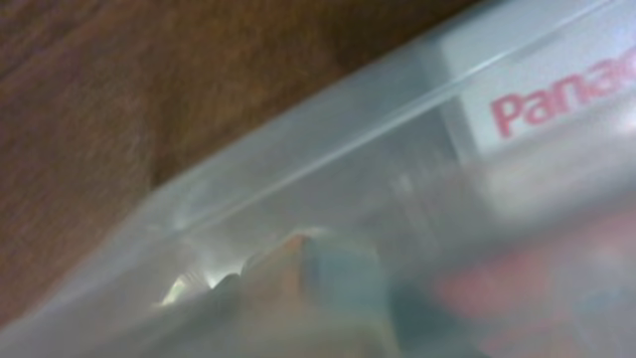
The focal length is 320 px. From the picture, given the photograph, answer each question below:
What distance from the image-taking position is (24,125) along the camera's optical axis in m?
0.11

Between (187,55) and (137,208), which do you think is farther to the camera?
(137,208)

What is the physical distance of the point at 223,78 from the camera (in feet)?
0.34

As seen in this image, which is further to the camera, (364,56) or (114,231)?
(114,231)

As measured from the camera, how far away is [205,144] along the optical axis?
0.364ft

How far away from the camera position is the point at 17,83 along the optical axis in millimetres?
103

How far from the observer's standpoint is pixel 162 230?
0.12m

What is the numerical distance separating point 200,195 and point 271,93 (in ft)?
0.14

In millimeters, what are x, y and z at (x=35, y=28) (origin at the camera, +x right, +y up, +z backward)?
(-85, 45, -96)

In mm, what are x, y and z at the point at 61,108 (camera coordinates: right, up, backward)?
(-85, 23, -106)

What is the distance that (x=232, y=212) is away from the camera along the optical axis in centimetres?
11.3

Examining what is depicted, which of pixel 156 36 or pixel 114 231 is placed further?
pixel 114 231

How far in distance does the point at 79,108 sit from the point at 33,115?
1.6 cm

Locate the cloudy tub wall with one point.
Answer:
(297, 149)

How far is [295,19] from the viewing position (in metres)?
0.10

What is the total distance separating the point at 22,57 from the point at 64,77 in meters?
0.01

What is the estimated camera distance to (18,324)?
0.14 m
